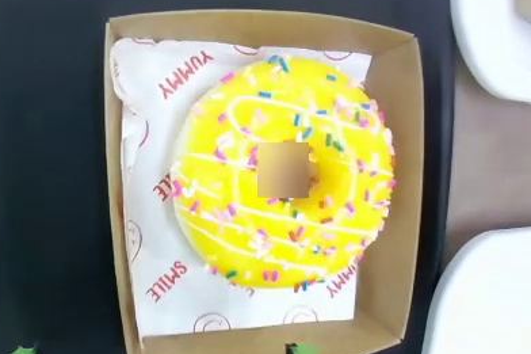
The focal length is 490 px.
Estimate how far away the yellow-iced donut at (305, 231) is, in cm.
18.8
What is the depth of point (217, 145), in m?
0.17
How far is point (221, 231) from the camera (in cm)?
17.7
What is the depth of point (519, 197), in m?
0.27
